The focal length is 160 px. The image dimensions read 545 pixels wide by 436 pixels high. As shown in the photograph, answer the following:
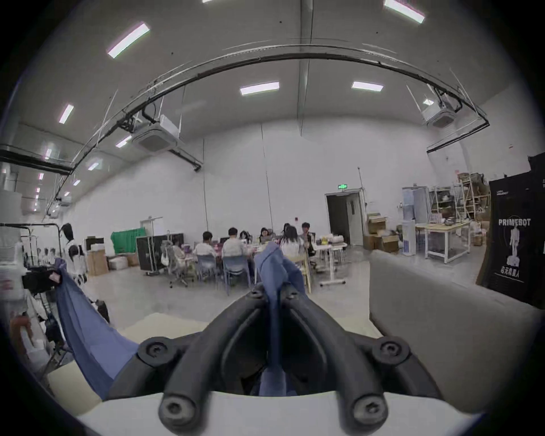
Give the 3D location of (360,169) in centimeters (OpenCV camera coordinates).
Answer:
(352.9, -196.1, 572.0)

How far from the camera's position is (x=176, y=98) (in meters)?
3.617

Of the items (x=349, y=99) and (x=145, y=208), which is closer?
(x=349, y=99)

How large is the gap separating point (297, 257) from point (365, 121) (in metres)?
7.062

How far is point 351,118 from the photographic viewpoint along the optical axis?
5763mm

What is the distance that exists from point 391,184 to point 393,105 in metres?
3.640

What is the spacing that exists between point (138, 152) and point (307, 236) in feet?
28.463

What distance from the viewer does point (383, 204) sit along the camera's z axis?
18.421 ft

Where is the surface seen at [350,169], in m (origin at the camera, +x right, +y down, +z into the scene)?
(3.103, -1.942, 5.751)

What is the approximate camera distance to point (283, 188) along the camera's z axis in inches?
233.72

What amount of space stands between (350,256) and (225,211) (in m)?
4.775

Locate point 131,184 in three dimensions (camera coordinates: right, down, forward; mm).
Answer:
(-7653, -1832, 6484)

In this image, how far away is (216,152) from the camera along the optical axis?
20.343 feet

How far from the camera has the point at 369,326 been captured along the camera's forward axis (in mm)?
826

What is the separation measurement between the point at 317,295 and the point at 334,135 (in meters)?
6.070

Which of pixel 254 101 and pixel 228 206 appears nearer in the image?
pixel 254 101

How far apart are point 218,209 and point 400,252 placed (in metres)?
6.548

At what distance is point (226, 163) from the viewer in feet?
20.156

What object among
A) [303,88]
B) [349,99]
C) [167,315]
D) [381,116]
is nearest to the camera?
[167,315]

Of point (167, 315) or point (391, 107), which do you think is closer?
point (167, 315)

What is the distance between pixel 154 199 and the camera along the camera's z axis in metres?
6.404

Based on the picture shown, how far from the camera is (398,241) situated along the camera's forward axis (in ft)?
13.151

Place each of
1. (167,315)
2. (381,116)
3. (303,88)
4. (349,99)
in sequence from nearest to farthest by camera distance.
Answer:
(167,315), (303,88), (349,99), (381,116)
